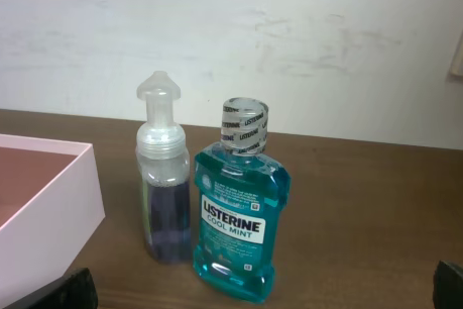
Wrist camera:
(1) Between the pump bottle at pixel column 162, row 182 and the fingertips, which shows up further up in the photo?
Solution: the pump bottle at pixel column 162, row 182
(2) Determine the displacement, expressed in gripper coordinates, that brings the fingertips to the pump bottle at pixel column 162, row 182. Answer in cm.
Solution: left 8, down 6, forward 17
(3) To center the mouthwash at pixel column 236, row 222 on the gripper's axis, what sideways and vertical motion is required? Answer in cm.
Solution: left 1, down 7
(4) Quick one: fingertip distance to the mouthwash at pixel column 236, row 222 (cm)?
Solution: 15
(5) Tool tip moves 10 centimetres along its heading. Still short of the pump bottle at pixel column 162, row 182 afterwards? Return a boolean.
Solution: true
